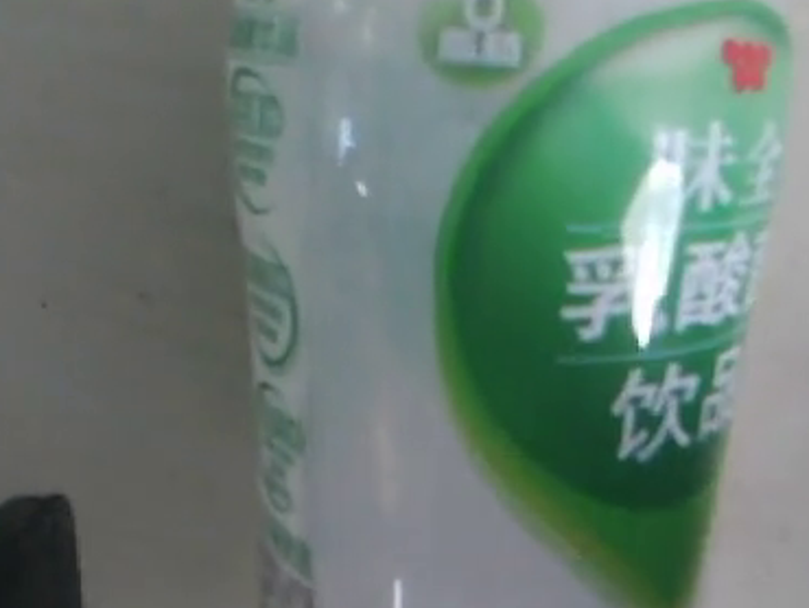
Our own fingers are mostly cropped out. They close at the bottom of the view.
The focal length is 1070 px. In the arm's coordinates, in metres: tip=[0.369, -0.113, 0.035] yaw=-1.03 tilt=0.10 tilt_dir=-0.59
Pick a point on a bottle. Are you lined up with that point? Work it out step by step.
Bottle: pixel (484, 368)
Going straight down, the gripper lands at: (471, 581)
Offset right in the image ≈ -0.001 m
Offset up in the image ≈ 0.028 m
Image right, in the arm's axes = (cos(yaw), sin(yaw)) = (cos(-1.03), sin(-1.03)) = (0.515, -0.857)
Image up, in the arm's axes = (-sin(yaw), cos(yaw)) = (0.857, 0.515)
Move = offset right × image right + offset up × image up = -0.001 × (0.515, -0.857) + 0.028 × (0.857, 0.515) = (0.023, 0.015) m
Target = tip + move = (0.369, -0.113) + (0.023, 0.015) = (0.392, -0.098) m
Distance to move = √(0.023² + 0.015²) = 0.027 m
Lined up (within 0.02 m)? 0.027 ≥ 0.02, so no
